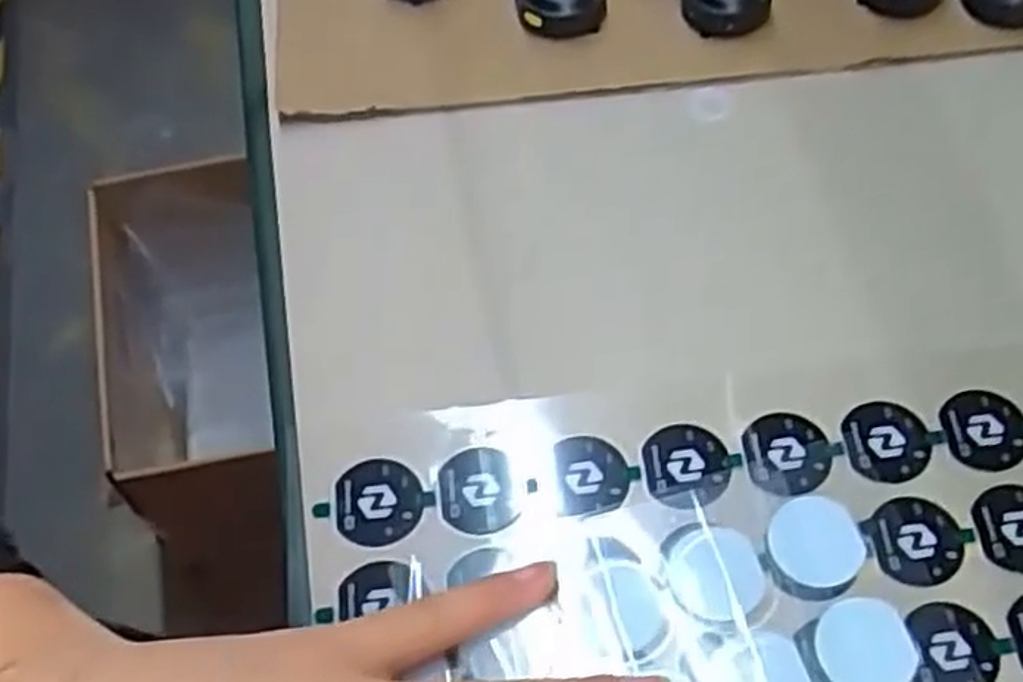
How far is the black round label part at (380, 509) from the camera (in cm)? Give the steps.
Endpoints: (334, 503), (425, 503)
Actual size ≈ 2.4 cm
Size in pixels = 425 − 334 = 91 px
Focal length ≈ 1030 px
Depth = focal length × actual size ÷ size in pixels = 1030 × 2.4 ÷ 91 = 27.2 cm
